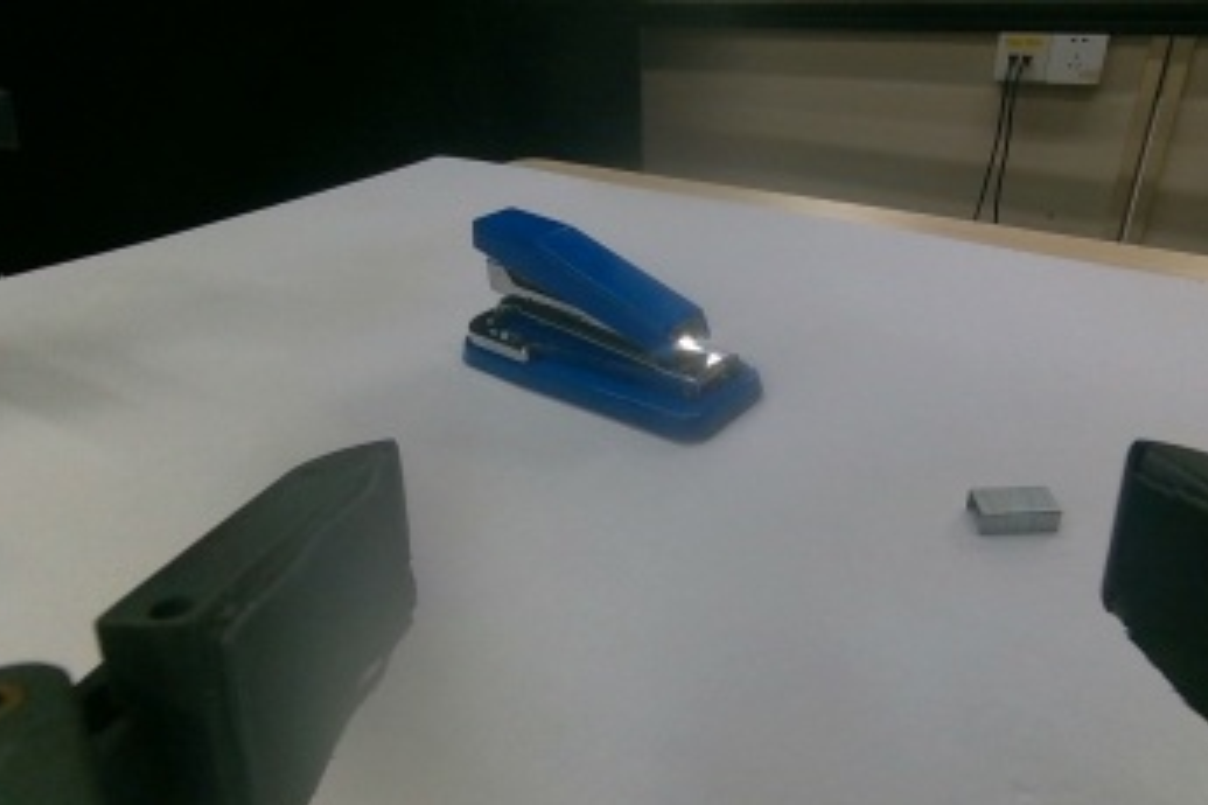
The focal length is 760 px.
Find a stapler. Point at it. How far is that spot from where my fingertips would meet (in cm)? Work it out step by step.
Where the fingertips would meet: at (745, 463), depth ≈ 11.2 cm
Stapler: at (589, 334), depth ≈ 30.4 cm
Ahead = object depth − fingertip depth = 30.4 − 11.2 = 19.2 cm
Right of the fingertips ≈ -4.7 cm
Down from the fingertips ≈ -4.0 cm
Distance = √(ahead² + right² + down²) = √(19.2² + (-4.7)² + (-4.0)²) = 20.2 cm
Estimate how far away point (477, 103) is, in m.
1.107
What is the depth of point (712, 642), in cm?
19.8
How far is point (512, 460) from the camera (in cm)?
27.3
